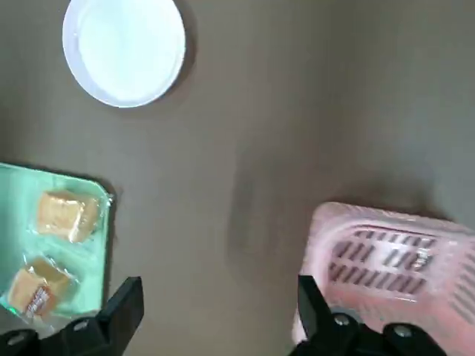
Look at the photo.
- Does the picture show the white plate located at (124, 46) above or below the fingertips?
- Above.
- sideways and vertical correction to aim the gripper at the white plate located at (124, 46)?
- 6.4in left and 8.7in up.
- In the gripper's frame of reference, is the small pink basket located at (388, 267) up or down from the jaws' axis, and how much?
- 4.8in down.
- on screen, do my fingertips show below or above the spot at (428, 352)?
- Above.
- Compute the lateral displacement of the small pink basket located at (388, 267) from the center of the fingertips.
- 9.8in right.
